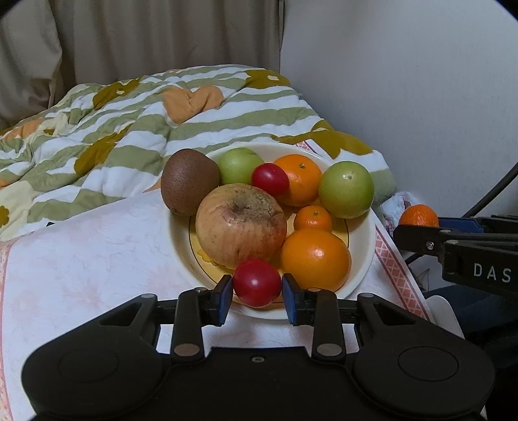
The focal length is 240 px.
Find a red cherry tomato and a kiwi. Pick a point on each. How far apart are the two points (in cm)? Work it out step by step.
Red cherry tomato: at (256, 281), depth ≈ 14.2 cm
Kiwi: at (189, 176), depth ≈ 19.6 cm
Offset across the image ≈ 9.4 cm
Depth offset = 19.6 - 14.2 = 5.4 cm
Total distance = √(offset across the image² + depth offset²) = √(9.4² + 5.4²) = 10.8 cm
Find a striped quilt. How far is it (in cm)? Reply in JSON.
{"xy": [101, 146], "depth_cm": 54.6}
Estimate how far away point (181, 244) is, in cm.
20.4
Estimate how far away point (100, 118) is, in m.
0.662
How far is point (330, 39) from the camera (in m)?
0.695
